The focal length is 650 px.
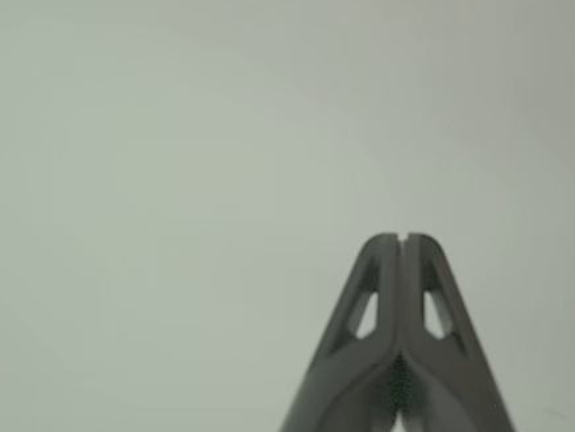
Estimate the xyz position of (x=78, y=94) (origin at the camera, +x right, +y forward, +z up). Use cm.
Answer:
(-20.4, 67.8, 12.1)

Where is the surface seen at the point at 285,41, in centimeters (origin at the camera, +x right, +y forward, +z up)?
(-0.2, 62.6, 16.8)

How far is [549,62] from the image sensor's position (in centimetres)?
59.9

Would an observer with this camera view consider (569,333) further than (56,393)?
No

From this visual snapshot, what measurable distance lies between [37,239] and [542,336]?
23.18 inches

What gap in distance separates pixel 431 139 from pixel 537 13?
0.161 metres

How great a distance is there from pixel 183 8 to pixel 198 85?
0.073 metres

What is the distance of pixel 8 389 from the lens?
0.856 m

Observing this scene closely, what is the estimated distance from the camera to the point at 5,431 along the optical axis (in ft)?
2.915

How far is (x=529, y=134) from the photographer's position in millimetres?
633

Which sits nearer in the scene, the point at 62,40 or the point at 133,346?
the point at 62,40

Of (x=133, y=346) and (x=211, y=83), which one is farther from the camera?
(x=133, y=346)

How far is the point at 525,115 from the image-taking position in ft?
2.051

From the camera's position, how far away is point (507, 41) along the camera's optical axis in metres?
0.597

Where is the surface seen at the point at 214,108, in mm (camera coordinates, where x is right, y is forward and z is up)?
(-72, 665, 108)

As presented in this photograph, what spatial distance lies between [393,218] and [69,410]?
48.7 centimetres

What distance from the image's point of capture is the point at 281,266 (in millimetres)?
736

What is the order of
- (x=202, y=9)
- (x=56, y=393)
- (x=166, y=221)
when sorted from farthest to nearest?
1. (x=56, y=393)
2. (x=166, y=221)
3. (x=202, y=9)

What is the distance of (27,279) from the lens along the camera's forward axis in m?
0.782

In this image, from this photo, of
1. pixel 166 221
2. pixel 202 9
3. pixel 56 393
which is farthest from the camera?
pixel 56 393

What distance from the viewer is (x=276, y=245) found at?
72.4cm

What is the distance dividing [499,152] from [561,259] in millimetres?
155

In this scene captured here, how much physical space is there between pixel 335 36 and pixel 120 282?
0.372 metres
